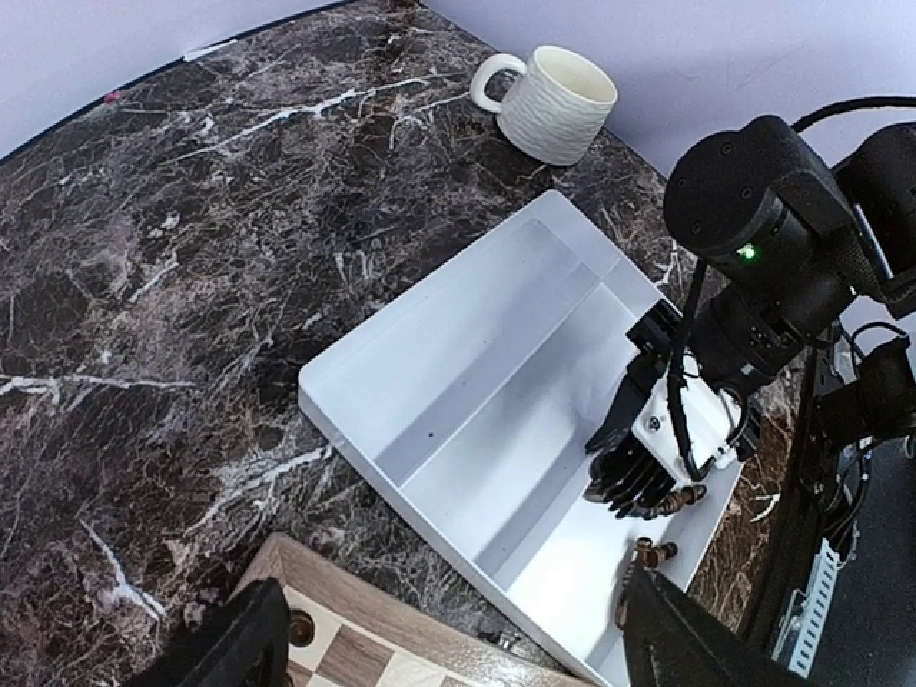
How far must you still advance to be level with the white divided tray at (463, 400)? Round it. -> I'd say 21 centimeters.
How much should the end effector move right or left, up or down, and forward or back to get to the white mug? Round it. -> The fingertips need to go 10 centimeters right, 13 centimeters up and 39 centimeters forward.
does the gripper's pointing line pass within 3 centimeters of the white divided tray -> no
